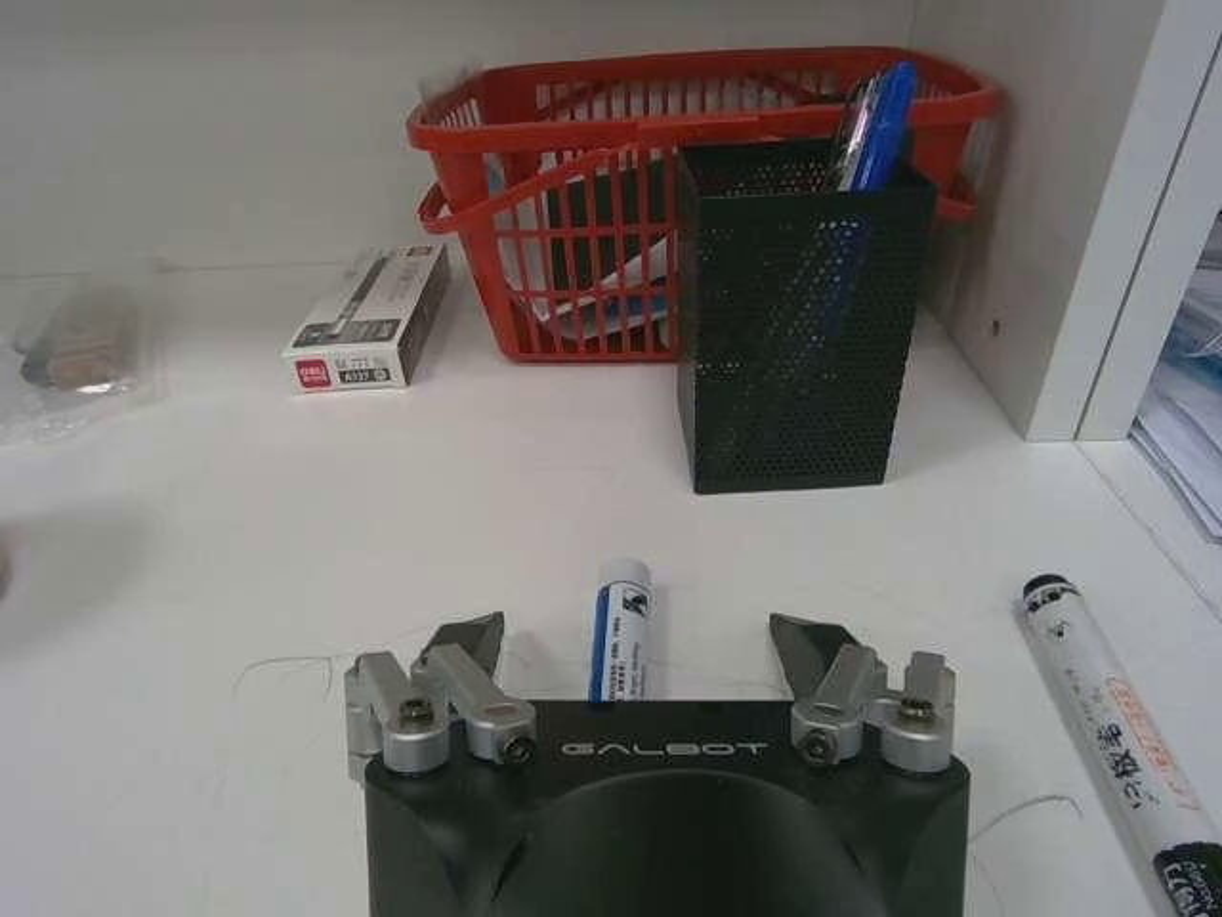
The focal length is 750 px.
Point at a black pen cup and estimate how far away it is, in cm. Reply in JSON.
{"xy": [793, 314], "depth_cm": 24.0}
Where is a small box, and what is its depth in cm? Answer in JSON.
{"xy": [365, 314], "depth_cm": 38.3}
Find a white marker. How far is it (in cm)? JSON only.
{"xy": [1117, 734], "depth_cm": 17.5}
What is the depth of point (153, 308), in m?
0.457
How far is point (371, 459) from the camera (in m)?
0.314
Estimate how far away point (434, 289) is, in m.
0.428
